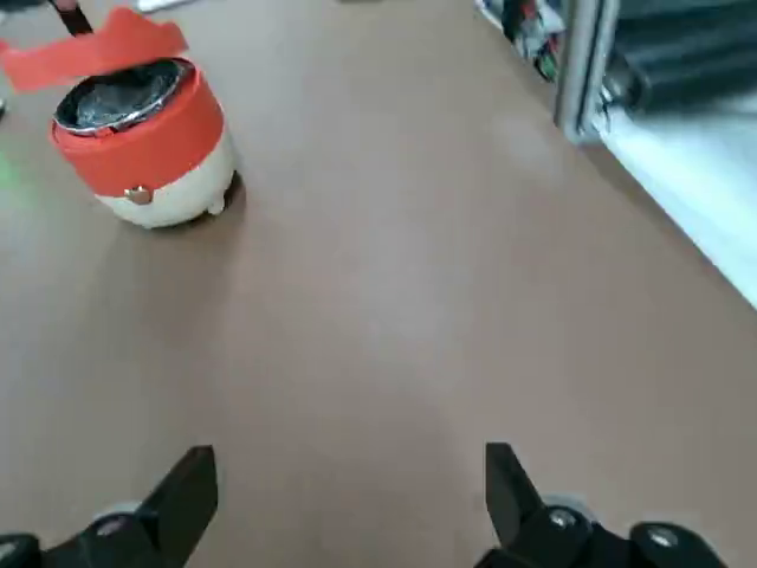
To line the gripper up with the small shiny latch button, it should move 249mm left and 112mm up.
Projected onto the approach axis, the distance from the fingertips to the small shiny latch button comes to 344mm.
